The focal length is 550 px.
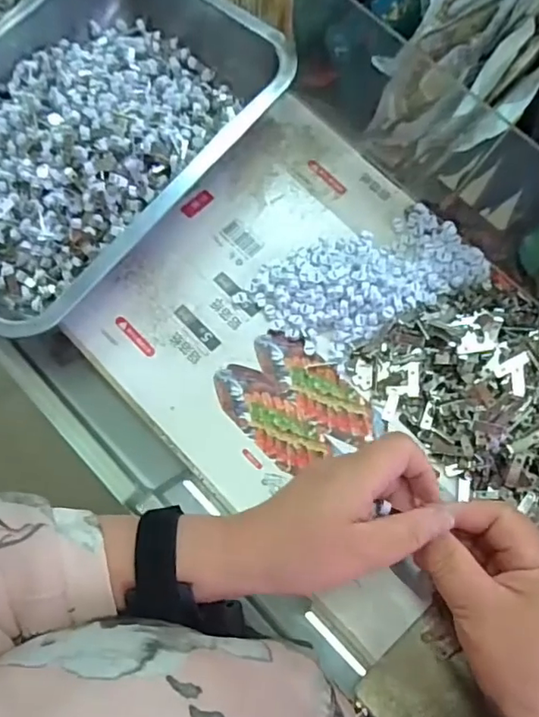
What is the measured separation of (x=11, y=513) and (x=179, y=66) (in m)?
0.388

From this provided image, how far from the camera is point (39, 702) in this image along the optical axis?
0.549 ft

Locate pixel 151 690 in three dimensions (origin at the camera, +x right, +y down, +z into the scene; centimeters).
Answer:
(-4.4, 12.5, 18.7)

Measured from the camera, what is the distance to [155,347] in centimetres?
40.7

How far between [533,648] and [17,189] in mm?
435

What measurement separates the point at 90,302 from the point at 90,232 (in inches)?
1.93

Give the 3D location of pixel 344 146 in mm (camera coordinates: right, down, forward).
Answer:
(58, -163, 479)

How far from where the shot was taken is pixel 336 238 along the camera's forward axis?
1.451 feet

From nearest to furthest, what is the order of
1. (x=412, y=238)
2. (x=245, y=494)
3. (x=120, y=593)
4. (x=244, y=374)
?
(x=120, y=593)
(x=245, y=494)
(x=244, y=374)
(x=412, y=238)

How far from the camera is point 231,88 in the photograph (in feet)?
1.599

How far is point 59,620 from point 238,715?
0.105 metres

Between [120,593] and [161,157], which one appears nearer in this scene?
[120,593]

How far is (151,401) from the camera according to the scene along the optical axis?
38.9 cm

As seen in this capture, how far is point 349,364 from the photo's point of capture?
403 mm

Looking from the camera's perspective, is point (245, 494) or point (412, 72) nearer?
point (245, 494)

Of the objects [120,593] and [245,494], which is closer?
[120,593]

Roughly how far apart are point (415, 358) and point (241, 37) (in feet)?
1.020

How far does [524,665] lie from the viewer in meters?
0.262

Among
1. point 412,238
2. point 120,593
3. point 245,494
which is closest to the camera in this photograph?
point 120,593

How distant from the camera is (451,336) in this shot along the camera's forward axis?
38.6cm

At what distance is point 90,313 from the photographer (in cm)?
41.6

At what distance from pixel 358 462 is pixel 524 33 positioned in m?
0.299

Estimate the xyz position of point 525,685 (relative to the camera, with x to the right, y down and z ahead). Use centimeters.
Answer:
(12.9, 16.5, 25.8)
